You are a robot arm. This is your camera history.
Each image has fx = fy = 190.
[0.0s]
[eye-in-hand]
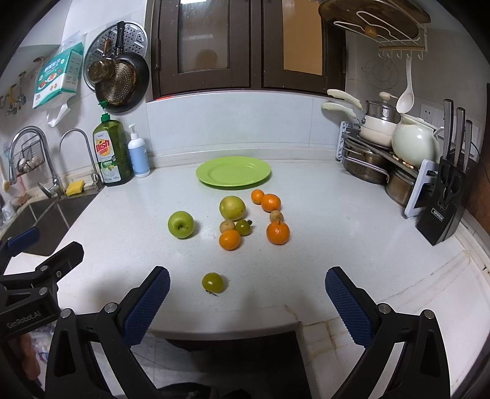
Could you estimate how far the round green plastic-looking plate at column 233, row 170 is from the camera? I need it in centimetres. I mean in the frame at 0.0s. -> 58.2
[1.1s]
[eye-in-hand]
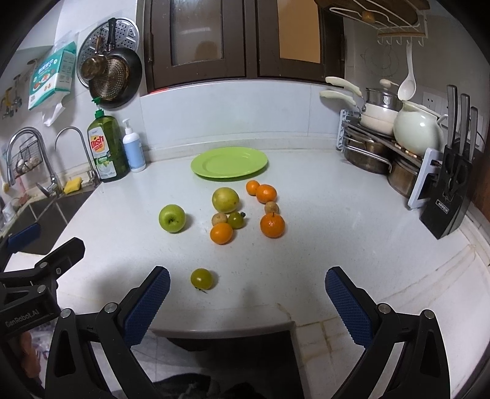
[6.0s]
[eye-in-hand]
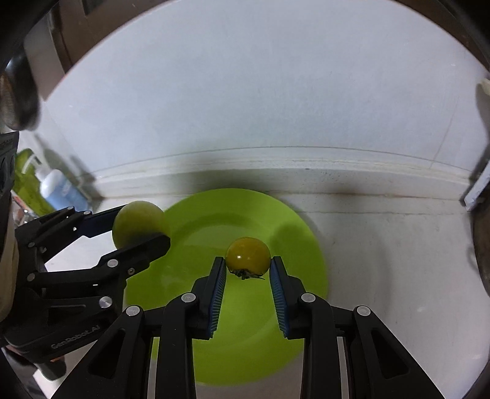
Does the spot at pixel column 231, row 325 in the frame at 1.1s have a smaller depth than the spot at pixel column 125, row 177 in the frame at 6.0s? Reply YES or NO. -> YES
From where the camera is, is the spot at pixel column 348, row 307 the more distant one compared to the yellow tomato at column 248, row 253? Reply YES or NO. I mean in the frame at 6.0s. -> YES
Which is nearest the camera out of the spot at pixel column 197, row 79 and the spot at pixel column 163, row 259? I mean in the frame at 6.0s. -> spot at pixel column 197, row 79
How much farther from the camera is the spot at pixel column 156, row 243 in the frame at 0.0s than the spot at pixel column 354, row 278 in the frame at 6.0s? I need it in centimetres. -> 15.8
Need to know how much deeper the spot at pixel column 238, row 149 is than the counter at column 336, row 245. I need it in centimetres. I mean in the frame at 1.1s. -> 31.8
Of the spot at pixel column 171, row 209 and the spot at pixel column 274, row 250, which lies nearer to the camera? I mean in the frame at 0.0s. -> spot at pixel column 274, row 250
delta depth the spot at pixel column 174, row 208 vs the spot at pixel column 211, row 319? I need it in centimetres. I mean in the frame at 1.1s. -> 10.9
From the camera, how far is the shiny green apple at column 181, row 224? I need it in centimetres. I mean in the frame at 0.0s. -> 31.9
